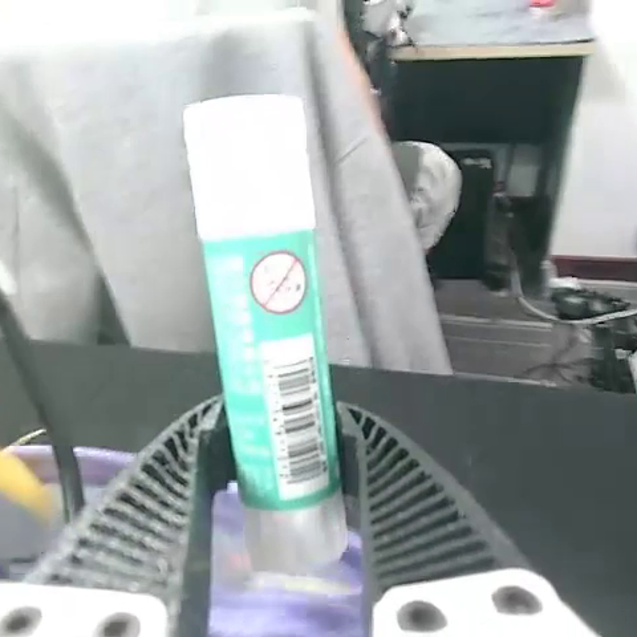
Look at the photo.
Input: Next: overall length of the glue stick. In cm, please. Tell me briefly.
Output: It's about 9.3 cm long.
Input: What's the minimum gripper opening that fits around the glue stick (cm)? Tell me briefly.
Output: Looks like 2.0 cm.
